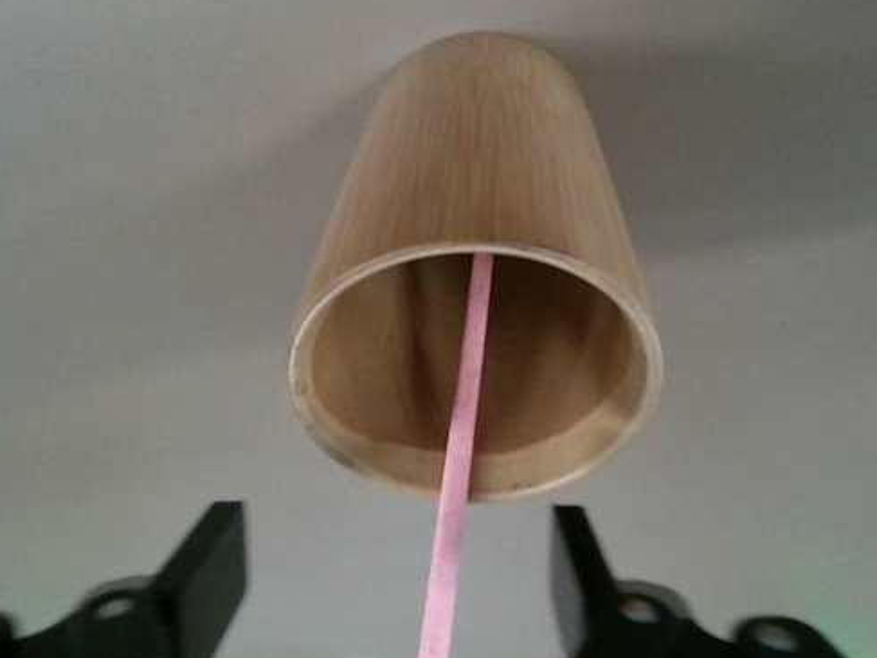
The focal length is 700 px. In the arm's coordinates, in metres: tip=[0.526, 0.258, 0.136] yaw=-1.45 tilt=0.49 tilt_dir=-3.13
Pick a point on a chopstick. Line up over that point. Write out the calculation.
Chopstick: at (458, 476)
Going straight down, the gripper lands at: (431, 299)
Gap right in the picture ≈ 0.012 m
Gap up in the picture ≈ 0.001 m
Picture right, in the arm's axes = (cos(yaw), sin(yaw)) = (cos(-1.45), sin(-1.45)) = (0.121, -0.993)
Picture up, in the arm's axes = (-sin(yaw), cos(yaw)) = (0.993, 0.121)
Move = gap right × picture right + gap up × picture up = 0.012 × (0.121, -0.993) + 0.001 × (0.993, 0.121) = (0.002, -0.012) m
Goal = tip + move = (0.526, 0.258) + (0.002, -0.012) = (0.528, 0.246) m
Length of the move = √(0.002² + (-0.012)²) = 0.012 m
Already lined up (within 0.02 m)? 0.012 < 0.02, so yes
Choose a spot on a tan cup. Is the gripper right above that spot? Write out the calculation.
Tan cup: at (488, 152)
Going straight down, the gripper lands at: (431, 299)
Gap right in the picture ≈ 0.019 m
Gap up in the picture ≈ 0.070 m
Picture right, in the arm's axes = (cos(yaw), sin(yaw)) = (cos(-1.45), sin(-1.45)) = (0.121, -0.993)
Picture up, in the arm's axes = (-sin(yaw), cos(yaw)) = (0.993, 0.121)
Move = gap right × picture right + gap up × picture up = 0.019 × (0.121, -0.993) + 0.070 × (0.993, 0.121) = (0.072, -0.010) m
Goal = tip + move = (0.526, 0.258) + (0.072, -0.010) = (0.598, 0.248) m
Length of the move = √(0.072² + (-0.010)²) = 0.073 m
Lined up (within 0.02 m)? 0.073 ≥ 0.02, so no
